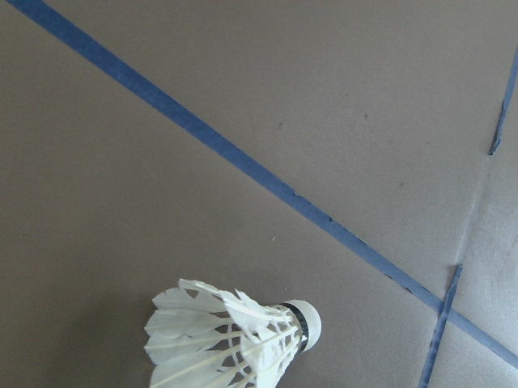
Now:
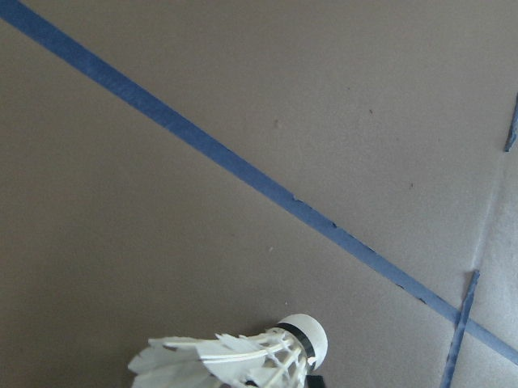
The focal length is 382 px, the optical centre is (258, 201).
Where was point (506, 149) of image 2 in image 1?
[490, 153]
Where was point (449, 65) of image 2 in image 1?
[440, 74]
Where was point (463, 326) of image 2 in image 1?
[446, 315]
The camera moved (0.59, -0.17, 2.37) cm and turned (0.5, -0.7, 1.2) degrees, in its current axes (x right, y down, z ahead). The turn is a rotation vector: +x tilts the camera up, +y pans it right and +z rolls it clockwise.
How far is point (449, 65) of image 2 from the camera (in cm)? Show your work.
In image 1: (440, 74)
Lens distortion: small
Without the rotation = (440, 74) rotated by (-0.5, 0.7, -1.2) degrees = (443, 73)
Parallax in y = 73 − 65 = 8 px, too small to triangulate
Estimated depth ≈ 30.9 cm
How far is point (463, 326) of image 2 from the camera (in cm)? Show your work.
In image 1: (446, 315)
Lens distortion: small
Without the rotation = (446, 315) rotated by (-0.5, 0.7, -1.2) degrees = (455, 315)
Parallax in y = 315 − 326 = -11 px
Pixels from centre = 315 − 201 = 114 px
Depth = (focal length × move down − pixels from centre × move ahead) ÷ parallax = (382 × (-0.17) − 114 × 2.37) ÷ (-11) = (-64.94 − 270.18) ÷ (-11) = -335.12 ÷ (-11) = 30.5 cm
